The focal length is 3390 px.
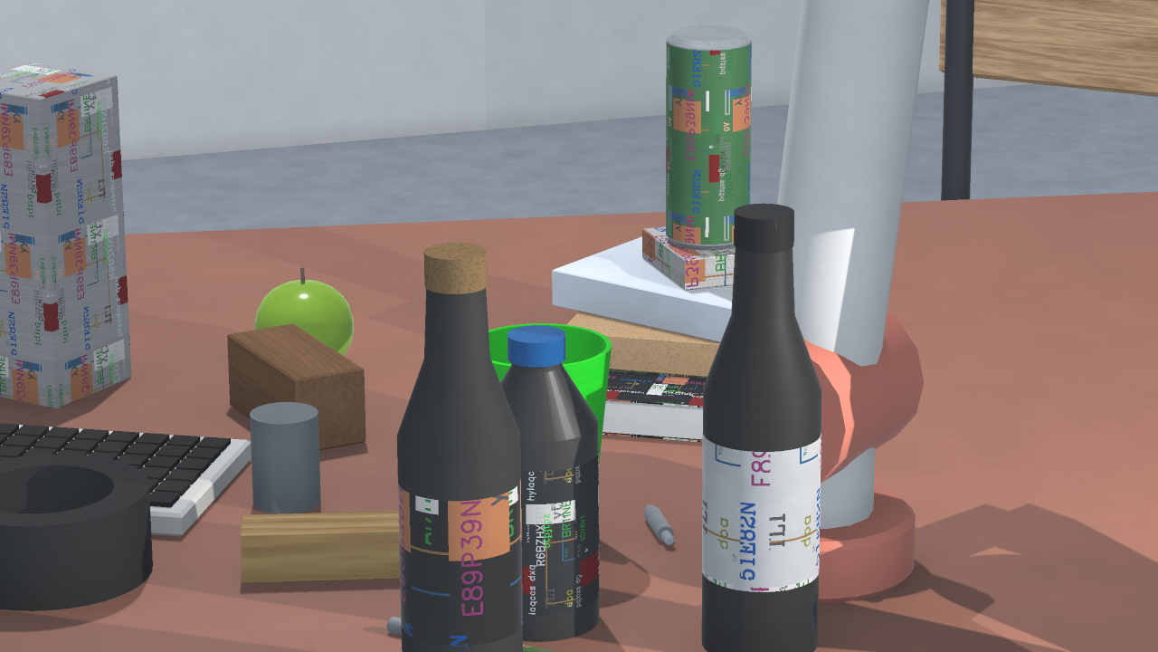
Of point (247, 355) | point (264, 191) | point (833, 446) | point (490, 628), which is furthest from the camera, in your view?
point (264, 191)

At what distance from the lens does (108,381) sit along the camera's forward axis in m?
2.15

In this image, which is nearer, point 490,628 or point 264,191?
point 490,628

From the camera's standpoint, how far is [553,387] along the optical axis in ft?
5.68

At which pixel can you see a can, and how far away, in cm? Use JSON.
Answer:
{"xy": [707, 134], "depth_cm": 209.7}

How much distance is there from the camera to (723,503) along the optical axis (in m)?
1.71

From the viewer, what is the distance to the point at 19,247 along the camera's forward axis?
209.6 centimetres

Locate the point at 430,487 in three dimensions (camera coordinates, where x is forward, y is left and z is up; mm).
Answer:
(1626, 71, -78)

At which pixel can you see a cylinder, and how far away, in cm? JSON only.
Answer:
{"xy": [285, 457], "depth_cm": 192.5}

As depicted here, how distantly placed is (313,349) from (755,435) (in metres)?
0.46

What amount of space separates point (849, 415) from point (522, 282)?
0.64 meters

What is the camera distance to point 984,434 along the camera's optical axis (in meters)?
2.06

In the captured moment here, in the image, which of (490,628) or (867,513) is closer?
(490,628)

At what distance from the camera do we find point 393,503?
1952mm

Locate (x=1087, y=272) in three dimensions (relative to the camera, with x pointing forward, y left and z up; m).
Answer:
(2.389, -0.359, 0.038)

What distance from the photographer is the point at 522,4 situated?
5.44 m

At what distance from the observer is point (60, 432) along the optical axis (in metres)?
2.02

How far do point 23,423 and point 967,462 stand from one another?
0.58m

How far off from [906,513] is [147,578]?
1.357 feet
